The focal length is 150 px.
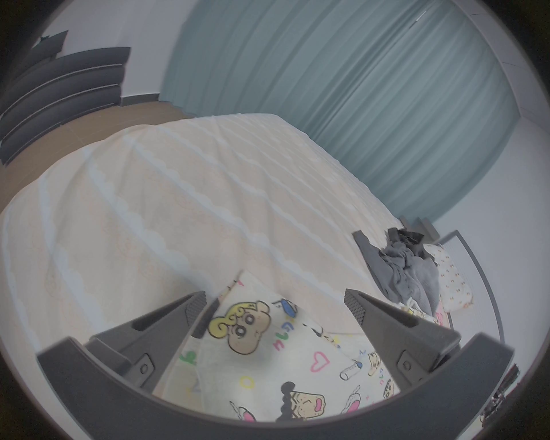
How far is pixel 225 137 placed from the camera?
29.6 centimetres

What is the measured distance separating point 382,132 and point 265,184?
4.203 feet

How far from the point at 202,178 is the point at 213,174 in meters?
0.021

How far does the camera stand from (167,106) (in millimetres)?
1117

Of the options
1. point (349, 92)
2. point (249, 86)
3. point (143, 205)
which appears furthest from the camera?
point (249, 86)

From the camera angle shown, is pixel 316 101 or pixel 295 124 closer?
pixel 316 101

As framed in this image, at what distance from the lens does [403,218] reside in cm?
134.6

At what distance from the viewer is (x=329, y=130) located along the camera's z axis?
1.041 meters

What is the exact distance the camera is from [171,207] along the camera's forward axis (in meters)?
0.138

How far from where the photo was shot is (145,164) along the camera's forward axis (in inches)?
5.82

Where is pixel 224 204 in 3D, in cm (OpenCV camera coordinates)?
(-6.2, -1.9, 18.0)

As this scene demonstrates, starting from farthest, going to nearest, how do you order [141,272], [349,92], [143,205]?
[349,92] > [143,205] > [141,272]

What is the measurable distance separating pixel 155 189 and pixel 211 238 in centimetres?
8.8

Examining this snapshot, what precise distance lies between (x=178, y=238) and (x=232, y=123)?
39.9cm

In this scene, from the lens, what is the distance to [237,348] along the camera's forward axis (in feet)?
0.289

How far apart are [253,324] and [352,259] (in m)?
0.230

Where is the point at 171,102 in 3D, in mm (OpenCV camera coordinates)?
(-1120, -1275, 1132)

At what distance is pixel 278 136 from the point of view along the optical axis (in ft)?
1.688

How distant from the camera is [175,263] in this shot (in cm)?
11.0

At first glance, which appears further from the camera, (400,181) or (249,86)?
(400,181)

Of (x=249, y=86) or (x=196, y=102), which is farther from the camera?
(x=196, y=102)

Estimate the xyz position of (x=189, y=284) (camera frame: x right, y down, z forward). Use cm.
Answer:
(-7.0, 5.4, 10.6)

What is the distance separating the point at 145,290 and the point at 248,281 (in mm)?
89
